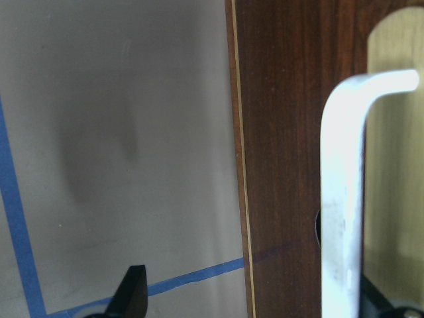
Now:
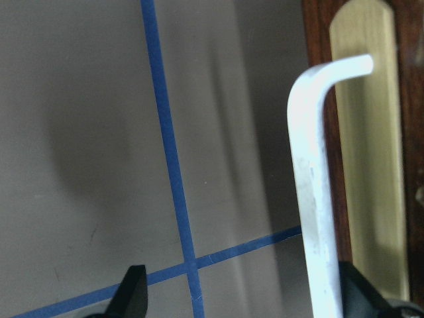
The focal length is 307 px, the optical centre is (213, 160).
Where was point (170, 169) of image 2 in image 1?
[11, 209]
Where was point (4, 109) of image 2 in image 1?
out of view
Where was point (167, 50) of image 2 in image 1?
[7, 61]
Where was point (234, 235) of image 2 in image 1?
[103, 285]
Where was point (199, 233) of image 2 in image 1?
[54, 284]
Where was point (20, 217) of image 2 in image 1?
out of view
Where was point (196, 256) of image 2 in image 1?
[49, 311]
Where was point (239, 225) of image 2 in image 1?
[110, 274]
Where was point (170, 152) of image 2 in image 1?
[11, 188]
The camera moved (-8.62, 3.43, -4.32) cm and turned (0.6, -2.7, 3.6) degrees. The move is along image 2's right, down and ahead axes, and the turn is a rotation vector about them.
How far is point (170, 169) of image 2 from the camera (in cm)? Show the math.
Match in image 1: (11, 209)
Lens distortion: small
Without the rotation = (11, 209) rotated by (-0.6, 2.7, -3.6) degrees = (34, 223)
Parallax in x = 34 - 170 = -136 px
Pixels from centre = 34 - 213 = -179 px
Depth = (focal length × move right - pixels from centre × move ahead) / parallax = (307 × (-8.62) - (-179) × (-4.32)) / (-136) = (-2646.34 - 773.28) / (-136) = -3419.62 / (-136) = 25.1 cm
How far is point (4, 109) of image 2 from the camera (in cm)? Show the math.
Match in image 1: out of view, so can't triangulate
Depth by eye ≈ 20.4 cm
